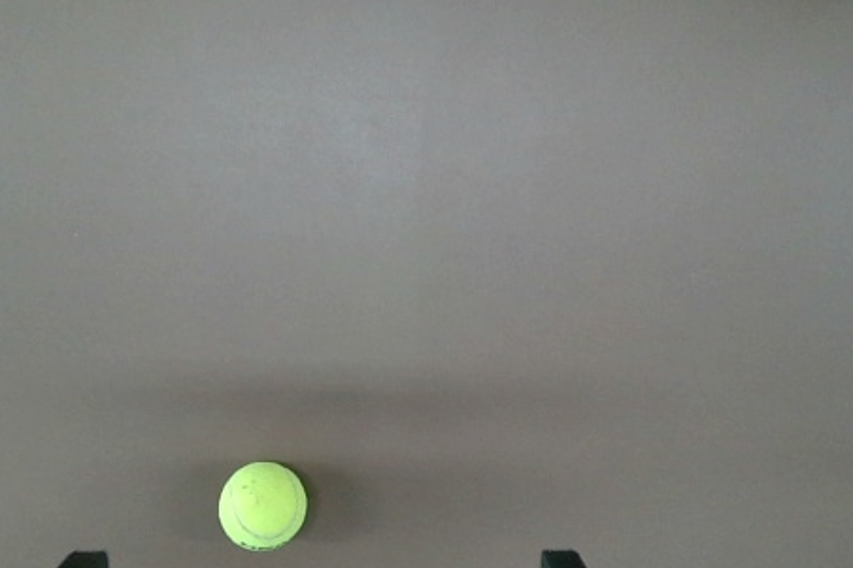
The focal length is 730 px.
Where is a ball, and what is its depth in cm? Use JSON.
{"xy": [261, 508], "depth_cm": 53.5}
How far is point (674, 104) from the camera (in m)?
0.57
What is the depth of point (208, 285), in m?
0.58
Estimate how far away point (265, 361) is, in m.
0.58
